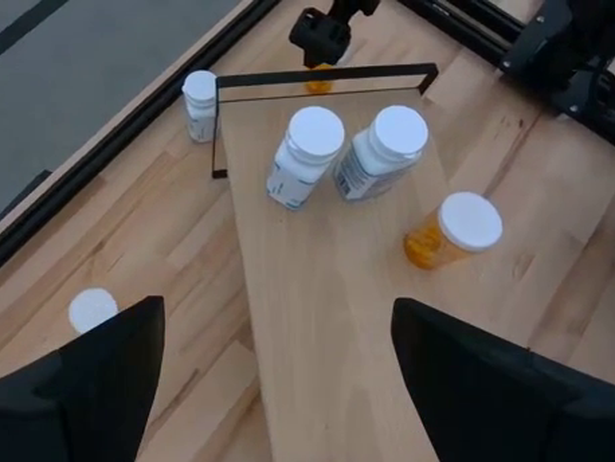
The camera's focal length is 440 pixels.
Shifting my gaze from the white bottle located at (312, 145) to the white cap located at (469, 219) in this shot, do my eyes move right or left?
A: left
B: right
B: right
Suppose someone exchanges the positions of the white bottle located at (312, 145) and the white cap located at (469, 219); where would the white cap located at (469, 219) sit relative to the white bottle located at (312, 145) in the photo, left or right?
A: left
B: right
A: left
